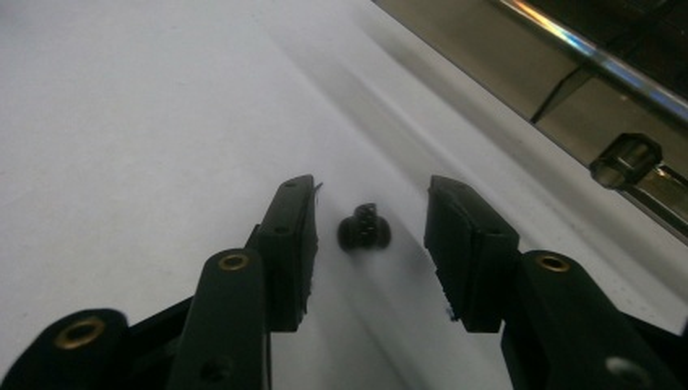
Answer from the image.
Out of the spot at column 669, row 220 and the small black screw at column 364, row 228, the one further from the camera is the small black screw at column 364, row 228.
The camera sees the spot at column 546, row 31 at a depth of 8.2cm.
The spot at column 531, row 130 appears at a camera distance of 13.9cm.
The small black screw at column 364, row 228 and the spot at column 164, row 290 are 6.3cm apart.
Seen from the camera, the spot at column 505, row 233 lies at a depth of 7.0cm.
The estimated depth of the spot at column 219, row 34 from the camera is 15.7cm.
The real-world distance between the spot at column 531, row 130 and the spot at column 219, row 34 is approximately 13.9cm.
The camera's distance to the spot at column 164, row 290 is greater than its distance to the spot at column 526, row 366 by 4.2cm.
